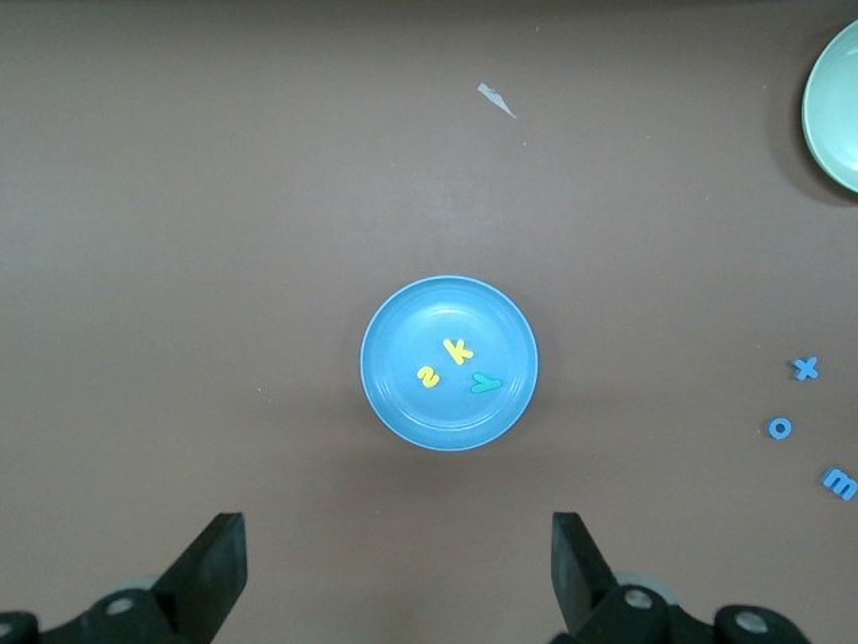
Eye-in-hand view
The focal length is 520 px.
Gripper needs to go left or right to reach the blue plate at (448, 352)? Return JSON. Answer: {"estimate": "right"}
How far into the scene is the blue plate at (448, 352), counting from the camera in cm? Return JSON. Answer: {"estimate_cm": 59.4}
